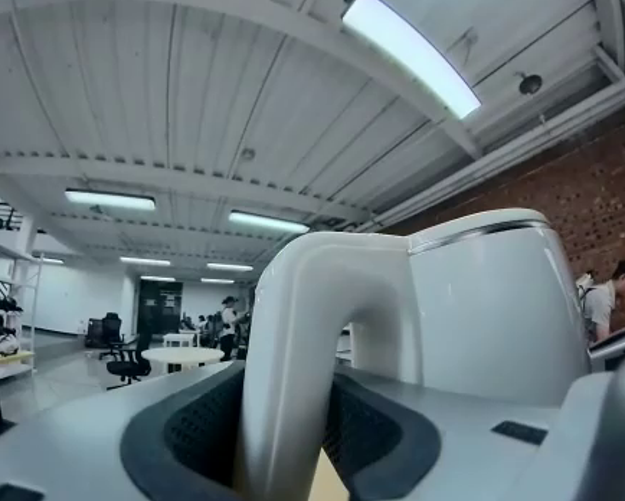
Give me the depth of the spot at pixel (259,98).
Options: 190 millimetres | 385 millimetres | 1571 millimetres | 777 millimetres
1571 millimetres

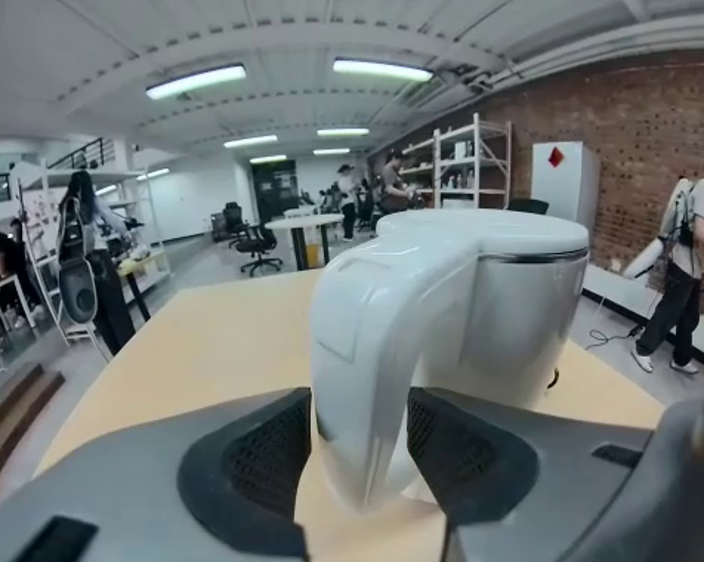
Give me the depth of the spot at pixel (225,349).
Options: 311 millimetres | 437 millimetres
437 millimetres

